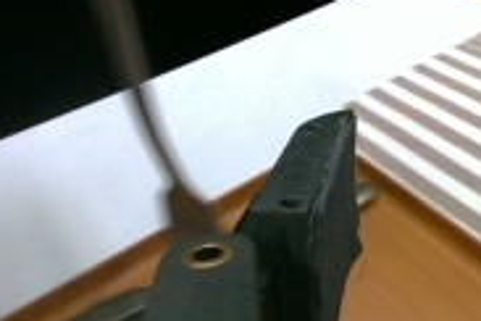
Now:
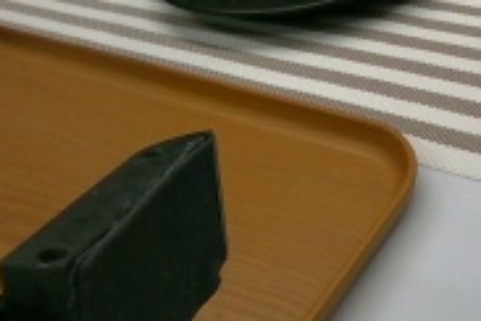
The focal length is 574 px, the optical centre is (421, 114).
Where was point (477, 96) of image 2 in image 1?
out of view
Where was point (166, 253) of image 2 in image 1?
on the gripper
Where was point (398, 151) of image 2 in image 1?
out of view
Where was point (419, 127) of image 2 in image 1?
out of view
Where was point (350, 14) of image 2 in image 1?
out of view
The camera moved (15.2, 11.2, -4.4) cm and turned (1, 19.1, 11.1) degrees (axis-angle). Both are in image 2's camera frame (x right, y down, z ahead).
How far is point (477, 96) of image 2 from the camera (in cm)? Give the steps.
In image 1: out of view, so can't triangulate
Estimated depth ≈ 27.1 cm
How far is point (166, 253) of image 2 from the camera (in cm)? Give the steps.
In image 1: it moves with the camera, so can't triangulate
Estimated depth ≈ 7.7 cm
